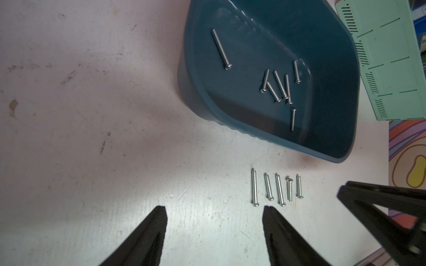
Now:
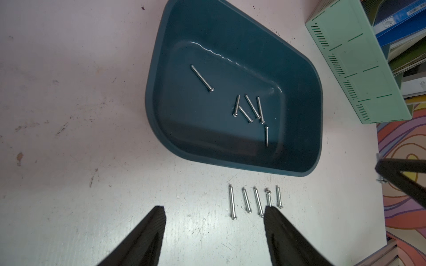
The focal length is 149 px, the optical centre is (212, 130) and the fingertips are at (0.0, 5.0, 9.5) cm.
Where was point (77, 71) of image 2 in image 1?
[89, 7]
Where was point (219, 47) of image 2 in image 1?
[252, 9]
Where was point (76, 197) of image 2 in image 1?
[84, 164]
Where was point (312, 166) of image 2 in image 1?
[346, 152]
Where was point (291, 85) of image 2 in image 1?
[322, 66]
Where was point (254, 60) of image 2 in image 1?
[288, 30]
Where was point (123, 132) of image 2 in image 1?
[141, 92]
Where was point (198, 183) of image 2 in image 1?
[220, 163]
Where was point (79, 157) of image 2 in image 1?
[88, 116]
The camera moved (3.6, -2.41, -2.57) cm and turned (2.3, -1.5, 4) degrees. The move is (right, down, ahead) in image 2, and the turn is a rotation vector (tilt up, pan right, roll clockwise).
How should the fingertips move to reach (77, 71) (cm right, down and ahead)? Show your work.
Match in image 1: (89, 7)
Lens distortion: small
Without the rotation = (89, 7) rotated by (-2.3, 1.5, -4) degrees = (91, 27)
Shift in y = 27 - 71 = -44 px
Pixels from centre = 27 - 130 = -103 px
Depth = (focal length * move down - pixels from centre * move ahead) / shift = (149 * (-2.41) - (-103) * (-2.57)) / (-44) = (-359.09 - 264.71) / (-44) = -623.8 / (-44) = 14.2 cm
Right of the camera: about -13.0 cm
Down from the camera: about -5.4 cm
Offset = (right, down, depth) - fingertips = (-13.0, -5.4, 14.2) - (0.0, 5.0, 9.5) = (-13.0, -10.4, 4.7) cm
Is that point where the fingertips would close? no
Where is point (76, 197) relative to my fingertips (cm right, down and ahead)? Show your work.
Match in image 1: (84, 164)
Lens distortion: small, but non-square pixels can throw off triangulation
Depth: about 14.4 cm
Right of the camera: about -13.2 cm
Down from the camera: about 6.0 cm
Offset = (right, down, depth) - fingertips = (-13.2, 6.0, 14.4) - (0.0, 5.0, 9.5) = (-13.2, 1.0, 4.9) cm
Is that point where the fingertips would close? no
